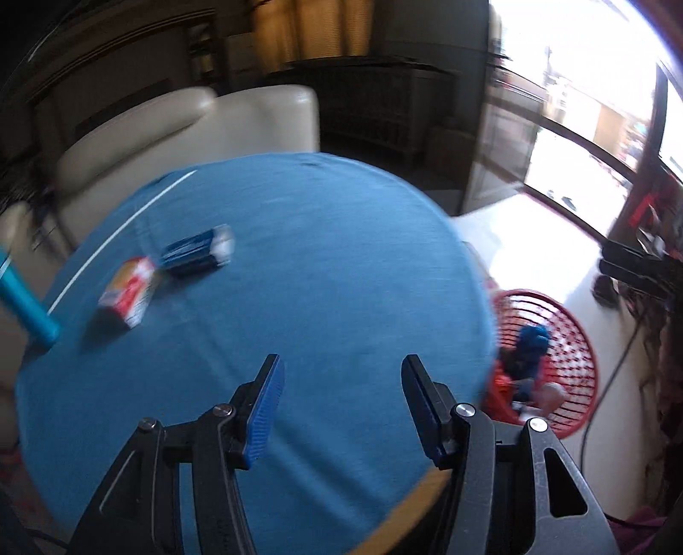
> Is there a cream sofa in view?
Yes
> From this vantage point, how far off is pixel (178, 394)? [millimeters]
~211 mm
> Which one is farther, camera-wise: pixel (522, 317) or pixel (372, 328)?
Pixel (522, 317)
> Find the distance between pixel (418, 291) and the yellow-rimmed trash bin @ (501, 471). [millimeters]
Not found
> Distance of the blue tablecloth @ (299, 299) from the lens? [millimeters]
~287 mm
